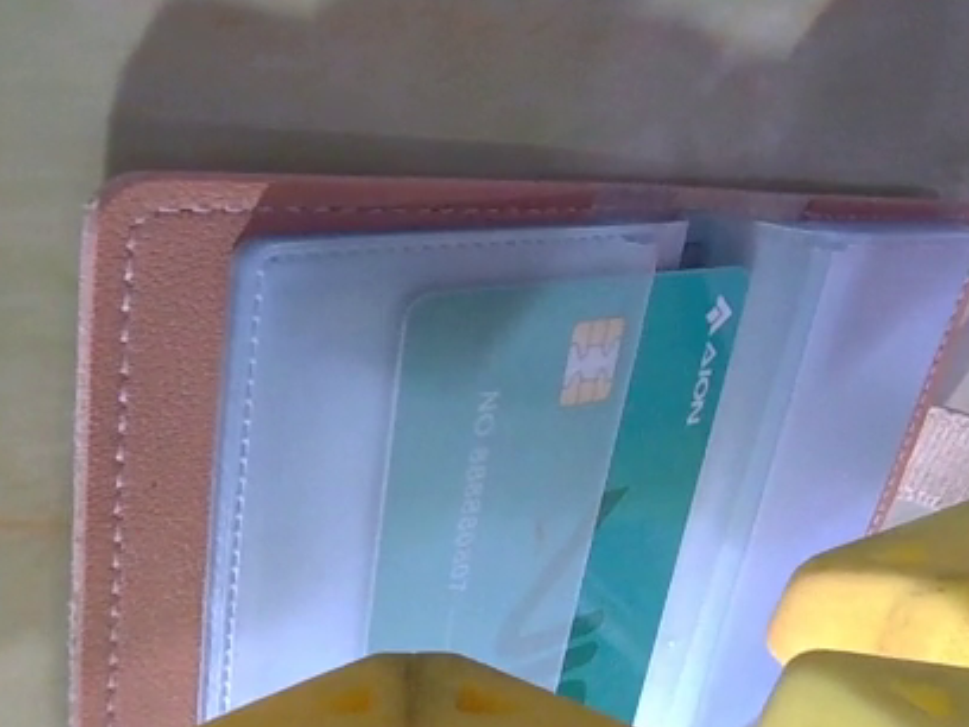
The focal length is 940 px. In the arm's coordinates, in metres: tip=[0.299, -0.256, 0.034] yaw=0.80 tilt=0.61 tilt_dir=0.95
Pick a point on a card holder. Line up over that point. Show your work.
Card holder: pixel (155, 476)
Spot straight below the gripper: (353, 584)
Gap right in the picture ~ -0.019 m
Gap up in the picture ~ 0.018 m
Picture right, in the arm's axes = (cos(yaw), sin(yaw)) = (cos(0.80), sin(0.80)) = (0.697, 0.717)
Picture up, in the arm's axes = (-sin(yaw), cos(yaw)) = (-0.717, 0.697)
Move = gap right * picture right + gap up * picture up = -0.019 * (0.697, 0.717) + 0.018 * (-0.717, 0.697) = (-0.026, -0.001) m
New position = tip + move = (0.299, -0.256) + (-0.026, -0.001) = (0.273, -0.257) m
Distance to move = sqrt((-0.026)**2 + (-0.001)**2) = 0.026 m
Lined up already (within 0.02 m)? 0.026 >= 0.02, so no
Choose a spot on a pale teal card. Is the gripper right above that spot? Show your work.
Pale teal card: pixel (499, 476)
Spot straight below the gripper: (353, 584)
Gap right in the picture ~ 0.019 m
Gap up in the picture ~ 0.009 m
Picture right, in the arm's axes = (cos(yaw), sin(yaw)) = (cos(0.80), sin(0.80)) = (0.697, 0.717)
Picture up, in the arm's axes = (-sin(yaw), cos(yaw)) = (-0.717, 0.697)
Move = gap right * picture right + gap up * picture up = 0.019 * (0.697, 0.717) + 0.009 * (-0.717, 0.697) = (0.007, 0.020) m
New position = tip + move = (0.299, -0.256) + (0.007, 0.020) = (0.306, -0.236) m
Distance to move = sqrt(0.007**2 + 0.020**2) = 0.021 m
Lined up (within 0.02 m)? 0.021 >= 0.02, so no
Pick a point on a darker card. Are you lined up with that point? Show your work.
Darker card: pixel (661, 497)
Spot straight below the gripper: (353, 584)
Gap right in the picture ~ 0.048 m
Gap up in the picture ~ -0.005 m (measured parallel to the ground, though from here the point appears above the landing spot)
Picture right, in the arm's axes = (cos(yaw), sin(yaw)) = (cos(0.80), sin(0.80)) = (0.697, 0.717)
Picture up, in the arm's axes = (-sin(yaw), cos(yaw)) = (-0.717, 0.697)
Move = gap right * picture right + gap up * picture up = 0.048 * (0.697, 0.717) + (-0.005) * (-0.717, 0.697) = (0.037, 0.031) m
New position = tip + move = (0.299, -0.256) + (0.037, 0.031) = (0.336, -0.225) m
Distance to move = sqrt(0.037**2 + 0.031**2) = 0.048 m
Lined up (within 0.02 m)? 0.048 >= 0.02, so no
